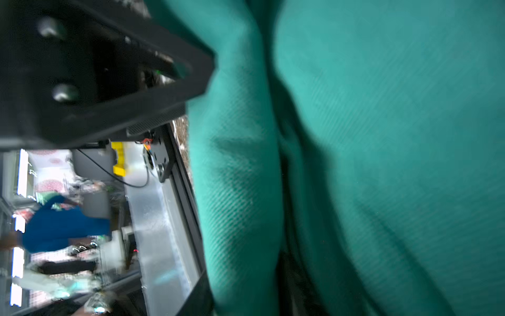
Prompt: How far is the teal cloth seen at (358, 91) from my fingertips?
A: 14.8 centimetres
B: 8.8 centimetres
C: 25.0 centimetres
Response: B

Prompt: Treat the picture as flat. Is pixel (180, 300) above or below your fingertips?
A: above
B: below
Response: B

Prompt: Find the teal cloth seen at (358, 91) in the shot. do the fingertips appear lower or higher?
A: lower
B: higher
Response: A

